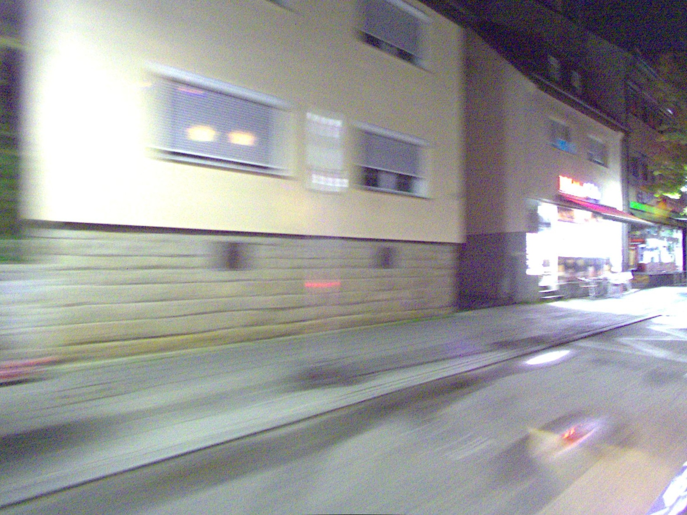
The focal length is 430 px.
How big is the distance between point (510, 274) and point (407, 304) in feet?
18.7

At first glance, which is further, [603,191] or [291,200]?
[603,191]

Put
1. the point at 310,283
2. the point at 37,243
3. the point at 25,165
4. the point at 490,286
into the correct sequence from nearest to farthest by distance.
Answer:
1. the point at 37,243
2. the point at 25,165
3. the point at 310,283
4. the point at 490,286

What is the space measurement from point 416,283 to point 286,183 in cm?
394

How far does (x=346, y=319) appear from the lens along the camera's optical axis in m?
8.47

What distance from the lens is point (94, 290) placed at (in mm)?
5834

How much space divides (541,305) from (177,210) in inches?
389

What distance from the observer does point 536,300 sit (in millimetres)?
13062

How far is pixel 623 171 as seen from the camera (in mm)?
18268

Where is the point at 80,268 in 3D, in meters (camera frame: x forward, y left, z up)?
(5.75, 3.47, -0.14)

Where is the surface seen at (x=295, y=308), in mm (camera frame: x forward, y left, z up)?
(7632, 858, -878)

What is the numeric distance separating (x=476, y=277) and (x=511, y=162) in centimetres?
388

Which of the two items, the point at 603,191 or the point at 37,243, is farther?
the point at 603,191

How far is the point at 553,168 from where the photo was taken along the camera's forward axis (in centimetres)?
1405

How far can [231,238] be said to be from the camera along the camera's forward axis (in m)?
7.00

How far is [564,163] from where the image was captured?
14609 mm

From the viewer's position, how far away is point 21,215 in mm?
5551

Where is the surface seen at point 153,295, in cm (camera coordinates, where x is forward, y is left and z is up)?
(626, 274, -53)

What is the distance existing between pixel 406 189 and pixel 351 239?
2.29m

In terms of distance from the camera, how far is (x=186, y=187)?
258 inches

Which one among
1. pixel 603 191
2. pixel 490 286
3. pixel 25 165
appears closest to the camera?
pixel 25 165

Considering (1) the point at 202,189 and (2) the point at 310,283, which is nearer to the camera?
(1) the point at 202,189

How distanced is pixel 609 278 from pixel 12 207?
18.5 meters
